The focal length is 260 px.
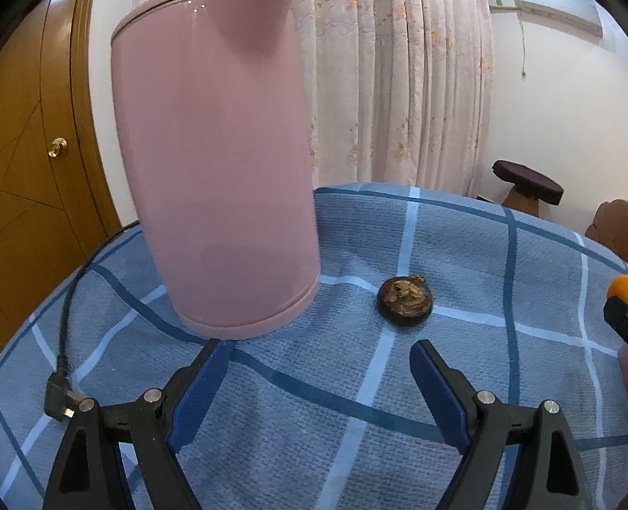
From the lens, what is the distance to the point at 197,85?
93 mm

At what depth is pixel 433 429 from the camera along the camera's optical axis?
0.375 ft

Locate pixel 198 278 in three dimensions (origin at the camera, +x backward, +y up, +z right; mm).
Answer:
(-152, -14, -73)

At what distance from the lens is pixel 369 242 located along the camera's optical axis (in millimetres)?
242

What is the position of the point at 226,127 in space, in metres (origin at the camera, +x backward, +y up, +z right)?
(-0.110, 0.062, -0.042)

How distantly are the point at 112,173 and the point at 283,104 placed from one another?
0.797m

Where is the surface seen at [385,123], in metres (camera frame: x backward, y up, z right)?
(-1.088, 0.627, 0.334)

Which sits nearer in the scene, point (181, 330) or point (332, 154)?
point (181, 330)

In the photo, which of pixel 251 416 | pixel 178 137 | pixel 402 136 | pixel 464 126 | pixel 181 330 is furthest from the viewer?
pixel 464 126

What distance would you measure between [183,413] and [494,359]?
196 millimetres

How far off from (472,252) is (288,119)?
0.189 metres

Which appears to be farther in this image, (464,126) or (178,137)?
(464,126)

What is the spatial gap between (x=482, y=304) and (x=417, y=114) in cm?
126.8

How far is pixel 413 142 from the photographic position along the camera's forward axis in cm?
121.0

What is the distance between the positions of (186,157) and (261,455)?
161 mm

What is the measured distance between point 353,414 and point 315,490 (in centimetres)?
5.2

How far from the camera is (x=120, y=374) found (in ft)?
0.463

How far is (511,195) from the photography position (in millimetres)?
1515

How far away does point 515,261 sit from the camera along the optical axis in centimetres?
19.0

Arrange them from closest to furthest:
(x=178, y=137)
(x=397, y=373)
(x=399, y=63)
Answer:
1. (x=178, y=137)
2. (x=397, y=373)
3. (x=399, y=63)

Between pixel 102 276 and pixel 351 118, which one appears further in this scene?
pixel 351 118

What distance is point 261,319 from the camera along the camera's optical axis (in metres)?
0.177

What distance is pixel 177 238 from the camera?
5.41 inches
